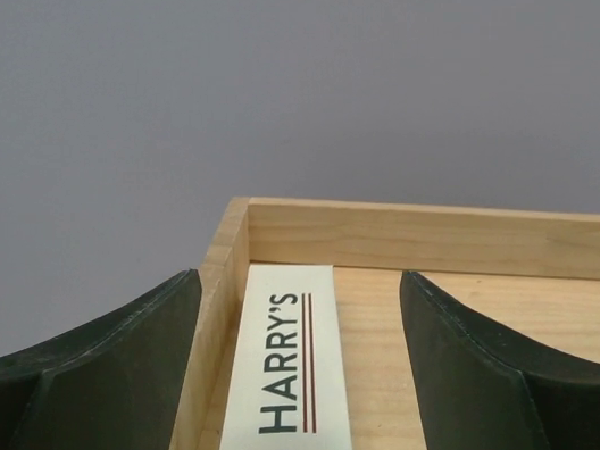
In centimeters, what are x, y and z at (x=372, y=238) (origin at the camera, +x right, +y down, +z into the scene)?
(5.6, 1.0, 34.6)

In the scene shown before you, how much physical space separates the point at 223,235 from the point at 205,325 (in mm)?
85

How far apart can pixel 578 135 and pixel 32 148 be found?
0.506m

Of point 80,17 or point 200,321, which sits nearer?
point 200,321

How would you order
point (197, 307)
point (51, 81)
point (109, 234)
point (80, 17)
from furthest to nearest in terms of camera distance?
point (109, 234)
point (51, 81)
point (80, 17)
point (197, 307)

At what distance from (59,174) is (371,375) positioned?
346 mm

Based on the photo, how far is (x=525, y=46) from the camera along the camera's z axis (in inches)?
14.38

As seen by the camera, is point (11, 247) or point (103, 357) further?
point (11, 247)

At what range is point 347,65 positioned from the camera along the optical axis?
14.83 inches

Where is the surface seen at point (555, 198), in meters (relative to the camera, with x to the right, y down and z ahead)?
(0.255, -0.027, 0.432)

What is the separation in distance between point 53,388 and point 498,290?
0.327 metres

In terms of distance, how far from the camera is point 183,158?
42.0 centimetres

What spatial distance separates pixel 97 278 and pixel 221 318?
0.289 metres

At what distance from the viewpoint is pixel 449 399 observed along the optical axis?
9.8 cm

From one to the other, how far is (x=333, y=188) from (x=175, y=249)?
0.177 m

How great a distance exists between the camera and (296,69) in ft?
1.246

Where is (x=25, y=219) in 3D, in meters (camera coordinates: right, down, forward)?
(-0.275, -0.005, 0.455)

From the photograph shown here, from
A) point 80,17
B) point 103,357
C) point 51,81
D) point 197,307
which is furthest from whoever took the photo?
point 51,81

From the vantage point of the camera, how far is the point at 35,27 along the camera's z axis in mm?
366

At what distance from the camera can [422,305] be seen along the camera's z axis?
4.84 inches

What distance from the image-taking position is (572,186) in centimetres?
42.6

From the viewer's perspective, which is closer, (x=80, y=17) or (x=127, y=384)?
(x=127, y=384)

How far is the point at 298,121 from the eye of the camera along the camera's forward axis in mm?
400
